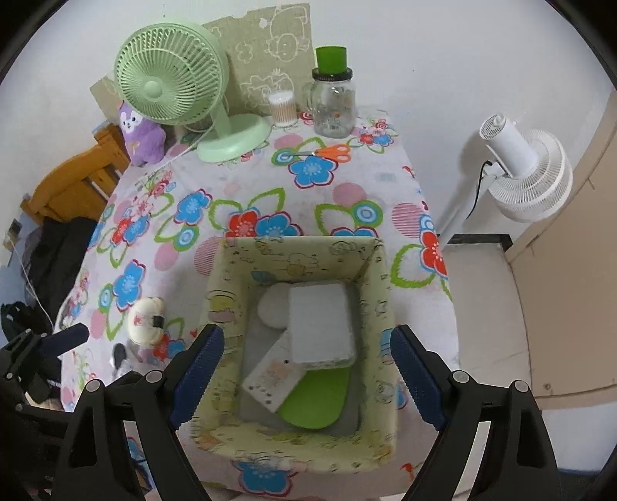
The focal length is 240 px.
Operator: Give me the range from the camera to the flowered tablecloth at pixel (239, 185). Measure in inches. Reply in plain English.
Robot: The camera is 15.2 inches from the flowered tablecloth at pixel (239, 185).
Operator: What's the depth to the pale green patterned fabric box at pixel (228, 305) (inches)? Reply in plain English.
Robot: About 8.5 inches.
Operator: Pick the nearer of pixel (436, 111) and the printed card box at pixel (274, 380). Reply in plain English.
Robot: That's the printed card box at pixel (274, 380).
Operator: Quick one: depth of the white rectangular case at pixel (322, 324) (inches)? Reply in plain English.
Robot: That's 8.1 inches.
Operator: Is pixel (361, 185) or is pixel (468, 267) the farther one from the camera? Reply in plain English.
Robot: The more distant is pixel (468, 267).
Operator: What's the distance to pixel (207, 420) from the camera position (inches)? Reply in plain English.
Robot: Estimated at 6.2 inches.
Operator: How far off is pixel (340, 446) from the white rectangular case at pixel (322, 324) (inches)? Reply in plain English.
Robot: I get 4.5 inches.
